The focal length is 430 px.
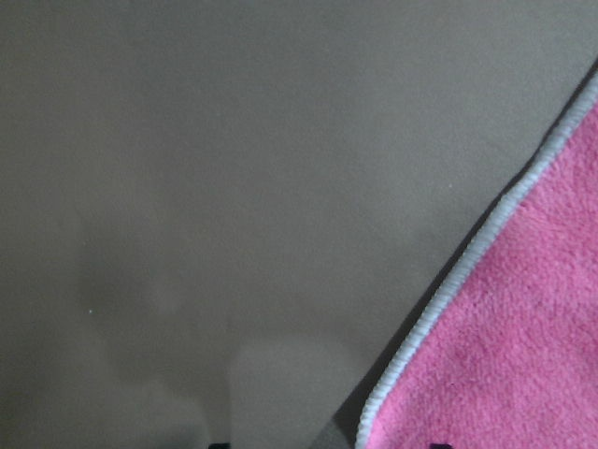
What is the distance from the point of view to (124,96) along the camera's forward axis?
16.3 cm

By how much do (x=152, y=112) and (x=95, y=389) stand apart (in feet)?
0.352

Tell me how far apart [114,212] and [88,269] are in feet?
0.078

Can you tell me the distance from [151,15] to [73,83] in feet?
0.128

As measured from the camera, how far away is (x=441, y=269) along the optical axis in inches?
6.41

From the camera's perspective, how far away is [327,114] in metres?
0.162

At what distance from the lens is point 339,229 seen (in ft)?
0.535

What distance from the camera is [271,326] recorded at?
164 mm

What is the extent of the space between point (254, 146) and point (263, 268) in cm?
4.6

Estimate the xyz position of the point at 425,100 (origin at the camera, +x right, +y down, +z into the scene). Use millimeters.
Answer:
(47, -47, 162)

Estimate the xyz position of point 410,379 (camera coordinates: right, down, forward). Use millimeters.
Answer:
(41, 56, 160)

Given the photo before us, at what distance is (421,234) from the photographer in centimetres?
16.3

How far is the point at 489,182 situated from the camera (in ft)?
0.531

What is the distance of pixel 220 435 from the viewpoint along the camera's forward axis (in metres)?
0.166

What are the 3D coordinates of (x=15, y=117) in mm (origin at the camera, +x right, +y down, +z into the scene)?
(-108, -42, 164)

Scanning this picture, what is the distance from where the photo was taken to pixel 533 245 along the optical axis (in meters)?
0.156

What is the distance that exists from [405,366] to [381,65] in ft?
0.366

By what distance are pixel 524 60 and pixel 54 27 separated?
0.579 ft
